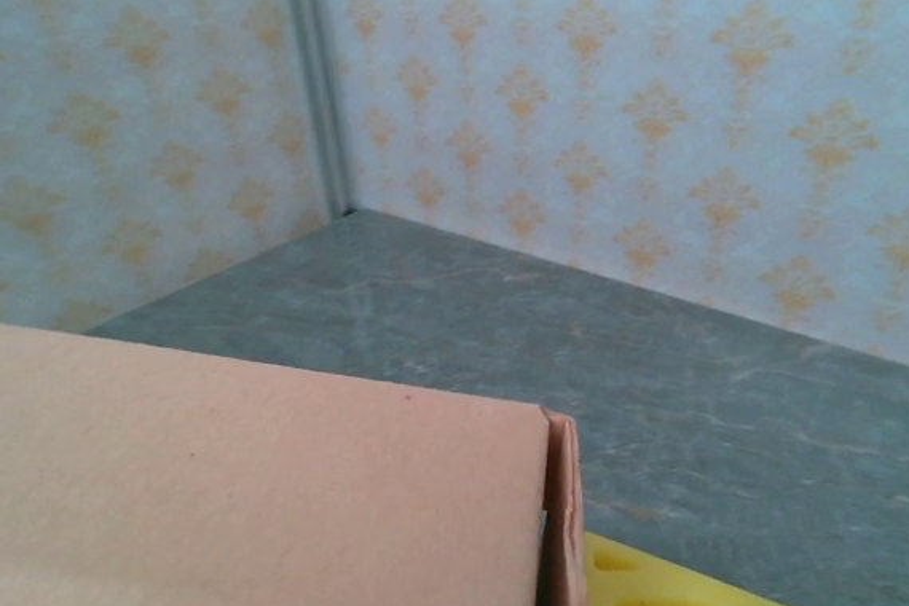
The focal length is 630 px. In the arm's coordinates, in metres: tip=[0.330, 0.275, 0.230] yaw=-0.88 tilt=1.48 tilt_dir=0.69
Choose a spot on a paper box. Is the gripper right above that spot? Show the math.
Paper box: at (303, 530)
Going straight down, the gripper lands at: (519, 559)
Gap right in the image ≈ -0.021 m
Gap up in the image ≈ -0.019 m, ignoring height (the point only appears above the landing spot because of the viewpoint)
Image right, in the arm's axes = (cos(yaw), sin(yaw)) = (cos(-0.88), sin(-0.88)) = (0.637, -0.771)
Image up, in the arm's axes = (-sin(yaw), cos(yaw)) = (0.771, 0.637)
Move = gap right × image right + gap up × image up = -0.021 × (0.637, -0.771) + (-0.019) × (0.771, 0.637) = (-0.028, 0.004) m
Target = tip + move = (0.330, 0.275) + (-0.028, 0.004) = (0.302, 0.279) m
Distance to move = √((-0.028)² + 0.004²) = 0.028 m
Lined up (within 0.02 m)? 0.028 ≥ 0.02, so no
